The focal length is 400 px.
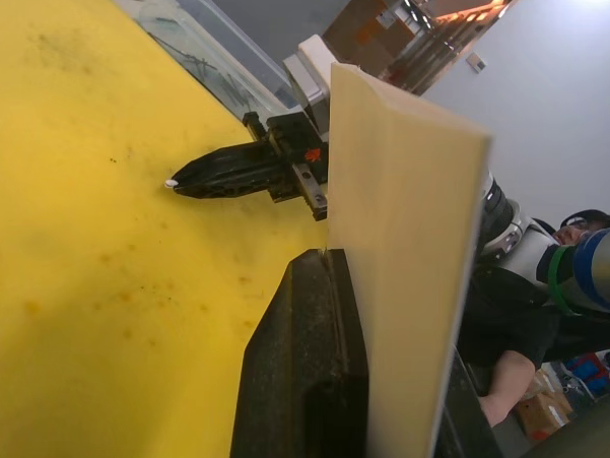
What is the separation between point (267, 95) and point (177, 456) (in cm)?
35.5

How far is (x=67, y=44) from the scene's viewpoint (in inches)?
10.61

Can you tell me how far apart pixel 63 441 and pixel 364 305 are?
0.422ft

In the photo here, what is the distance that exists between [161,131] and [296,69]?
107 millimetres

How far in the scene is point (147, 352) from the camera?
0.570ft

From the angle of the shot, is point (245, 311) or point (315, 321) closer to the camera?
point (315, 321)

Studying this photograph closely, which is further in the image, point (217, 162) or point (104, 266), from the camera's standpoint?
point (217, 162)

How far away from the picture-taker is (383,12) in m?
1.083

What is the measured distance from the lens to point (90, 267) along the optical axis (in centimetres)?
17.9

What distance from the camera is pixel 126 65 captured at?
30.5 cm

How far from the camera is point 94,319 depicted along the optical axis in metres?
0.166

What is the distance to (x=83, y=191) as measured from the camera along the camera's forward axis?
0.667 feet

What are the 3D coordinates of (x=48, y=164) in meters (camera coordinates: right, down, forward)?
(-0.128, -0.032, 0.198)

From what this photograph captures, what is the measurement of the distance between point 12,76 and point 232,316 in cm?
18.0

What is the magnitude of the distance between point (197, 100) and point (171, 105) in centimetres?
4.2

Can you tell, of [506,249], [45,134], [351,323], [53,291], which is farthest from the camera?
[506,249]

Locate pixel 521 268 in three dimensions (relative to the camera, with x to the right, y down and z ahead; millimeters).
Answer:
(188, 35, 348)

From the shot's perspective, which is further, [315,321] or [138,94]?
[138,94]

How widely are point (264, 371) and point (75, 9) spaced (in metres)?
0.349

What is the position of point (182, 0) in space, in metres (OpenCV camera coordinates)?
(-0.126, -0.235, 0.409)

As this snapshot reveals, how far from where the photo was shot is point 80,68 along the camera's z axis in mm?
264

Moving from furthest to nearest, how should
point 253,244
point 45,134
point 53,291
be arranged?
point 253,244, point 45,134, point 53,291

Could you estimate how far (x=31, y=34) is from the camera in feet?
0.821
